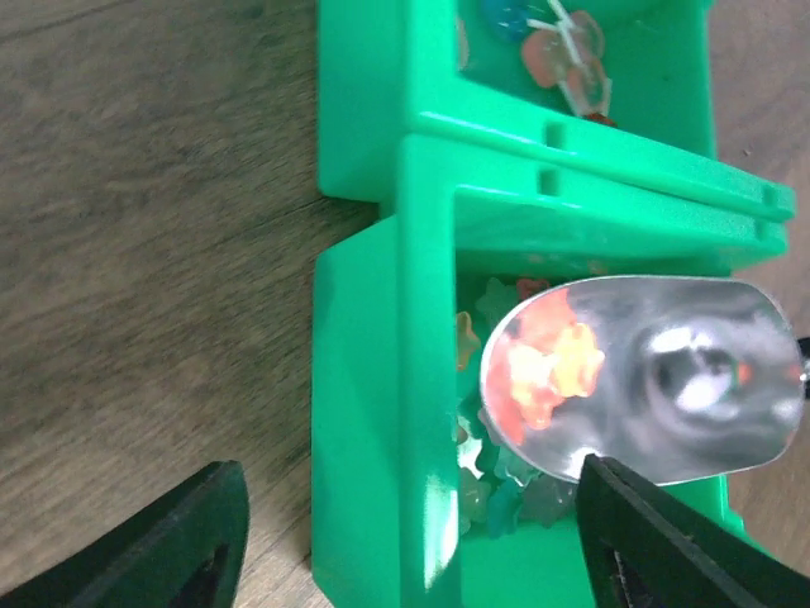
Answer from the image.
Taking the bin seen at (x=476, y=214) as reference, the scoop seen at (x=671, y=376) appears on the right side in the photo.
For the scoop seen at (x=671, y=376) versus the bin seen at (x=476, y=214) in the camera frame, the vertical direction is down.
